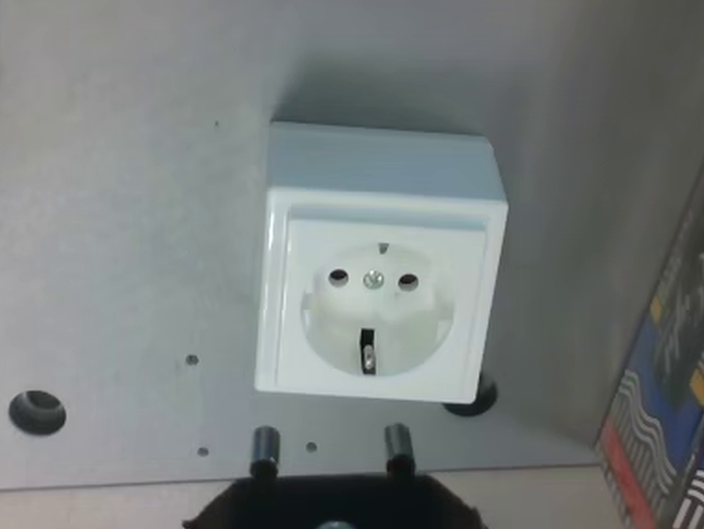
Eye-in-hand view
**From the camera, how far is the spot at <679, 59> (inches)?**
Looks like 12.3 inches.

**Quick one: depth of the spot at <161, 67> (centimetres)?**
I'd estimate 30.7 centimetres.

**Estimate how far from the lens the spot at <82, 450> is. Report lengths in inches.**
About 14.3 inches.

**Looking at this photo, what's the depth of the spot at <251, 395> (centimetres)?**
About 35.6 centimetres from the camera.

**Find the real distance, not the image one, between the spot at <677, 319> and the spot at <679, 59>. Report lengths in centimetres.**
That's roughly 7.3 centimetres.

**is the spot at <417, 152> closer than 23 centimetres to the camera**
No

